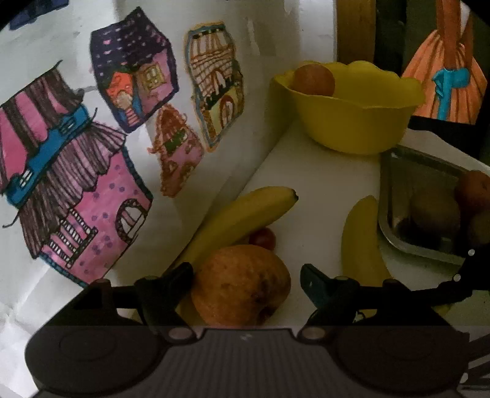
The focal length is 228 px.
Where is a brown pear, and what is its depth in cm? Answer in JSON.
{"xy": [242, 284], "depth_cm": 12.6}
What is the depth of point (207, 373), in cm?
4.1
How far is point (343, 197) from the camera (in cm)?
24.5
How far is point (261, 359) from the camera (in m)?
0.05
